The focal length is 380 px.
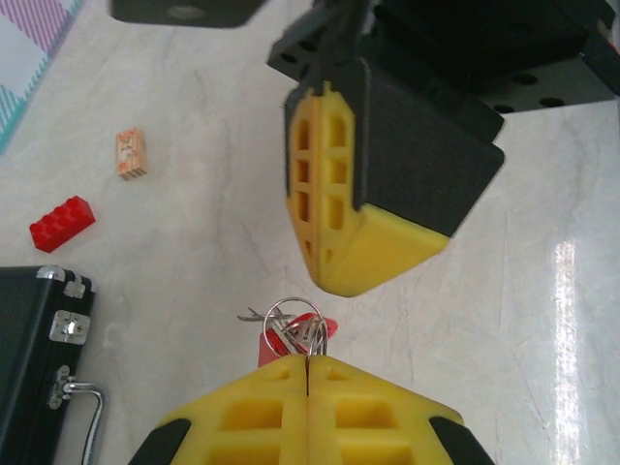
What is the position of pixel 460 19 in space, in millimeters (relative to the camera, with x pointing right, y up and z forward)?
(41, 56, 99)

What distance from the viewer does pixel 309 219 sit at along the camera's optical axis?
12.7cm

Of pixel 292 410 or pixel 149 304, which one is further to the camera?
pixel 149 304

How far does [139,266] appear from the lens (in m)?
0.394

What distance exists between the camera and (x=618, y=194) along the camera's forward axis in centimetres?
32.0

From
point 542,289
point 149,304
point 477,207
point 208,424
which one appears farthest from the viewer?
point 149,304

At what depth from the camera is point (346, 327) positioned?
327 millimetres

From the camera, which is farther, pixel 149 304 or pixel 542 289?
pixel 149 304

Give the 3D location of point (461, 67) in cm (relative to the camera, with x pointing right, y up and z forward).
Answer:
(4.6, 4.8, 11.0)

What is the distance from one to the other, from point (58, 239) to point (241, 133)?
235 millimetres

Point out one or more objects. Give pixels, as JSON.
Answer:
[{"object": "keys", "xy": [291, 335]}]

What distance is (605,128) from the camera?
34.3cm

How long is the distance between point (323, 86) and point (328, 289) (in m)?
0.063

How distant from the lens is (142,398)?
34.1cm

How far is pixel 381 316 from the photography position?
32.5 cm

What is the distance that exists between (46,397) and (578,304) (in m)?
0.445

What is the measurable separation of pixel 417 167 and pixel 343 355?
0.815ft

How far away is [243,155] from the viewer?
418 mm
